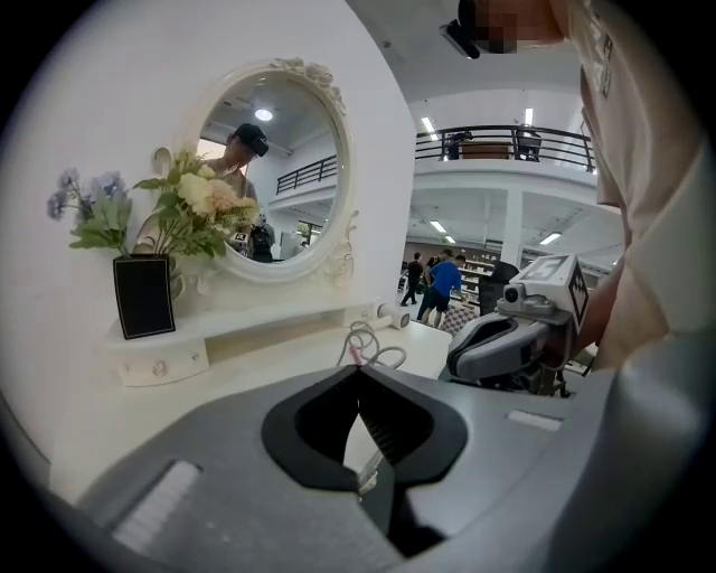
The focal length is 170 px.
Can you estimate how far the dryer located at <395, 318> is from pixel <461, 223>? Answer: Around 5029 mm.
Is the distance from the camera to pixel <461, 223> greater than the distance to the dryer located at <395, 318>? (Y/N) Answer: Y.
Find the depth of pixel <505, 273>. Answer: Around 1140 mm.
